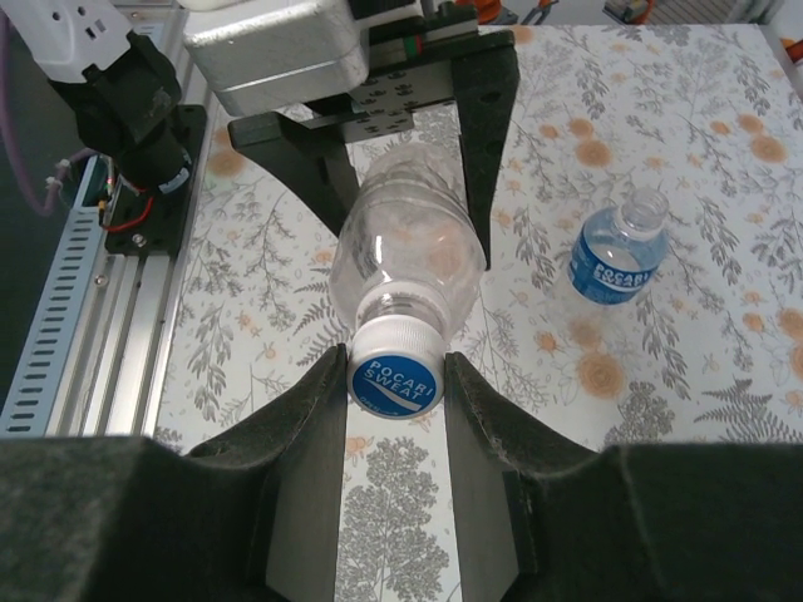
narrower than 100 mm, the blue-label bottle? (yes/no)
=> yes
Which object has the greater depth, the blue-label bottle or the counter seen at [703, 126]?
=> the counter
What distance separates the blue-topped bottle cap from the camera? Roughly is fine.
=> approximately 119 mm
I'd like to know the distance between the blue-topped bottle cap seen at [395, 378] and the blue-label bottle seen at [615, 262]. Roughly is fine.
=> approximately 276 mm
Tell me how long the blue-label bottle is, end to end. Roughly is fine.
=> approximately 93 mm
